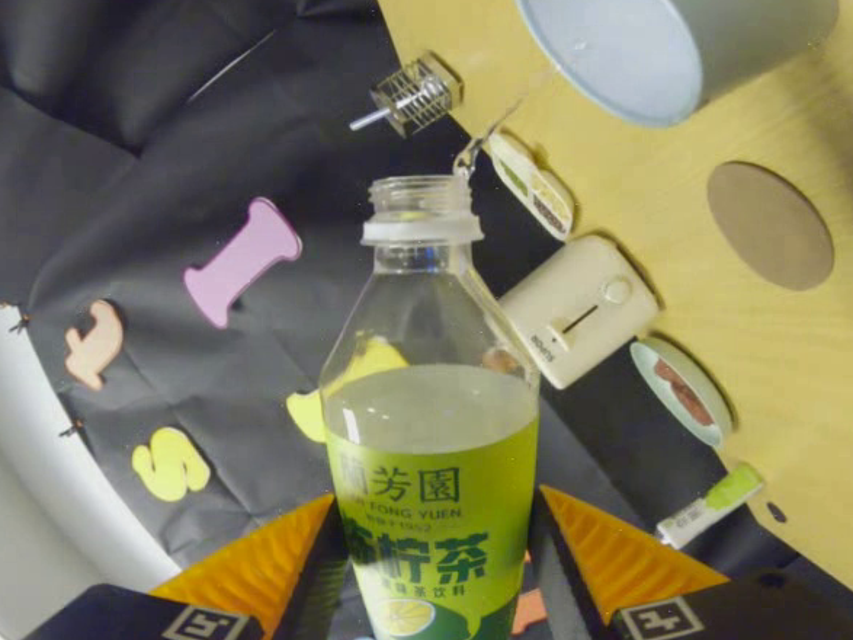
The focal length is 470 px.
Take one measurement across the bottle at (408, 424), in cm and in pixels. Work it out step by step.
Physical size ≈ 5.4 cm
Edge pixels: (326, 424), (536, 424)
Size in the image = 536 - 326 = 210 px
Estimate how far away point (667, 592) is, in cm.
7.2
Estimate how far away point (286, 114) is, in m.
0.838
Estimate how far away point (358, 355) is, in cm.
11.6
